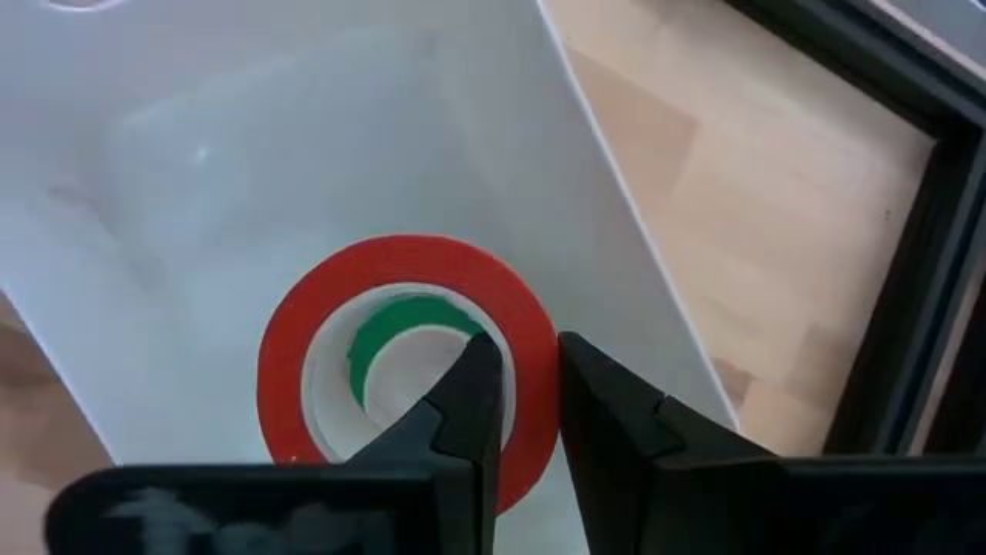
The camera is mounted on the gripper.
**Suppose the image is cut in two down the middle and only the right piece is saved. Is the black frame rail located at (x=909, y=262) in the saved piece?**
Yes

**If a cover slid in from the right edge of the image, would the black frame rail located at (x=909, y=262) be hidden before or after the red tape roll located at (x=404, y=262)?**
Before

**If a background remover erased everything farther away than the nearer of the black frame rail located at (x=909, y=262) and the red tape roll located at (x=404, y=262), would the black frame rail located at (x=909, y=262) be erased?**
Yes

**With depth measured from the camera, does `depth(the black frame rail located at (x=909, y=262)) < depth(the red tape roll located at (x=404, y=262))` hold?**
No

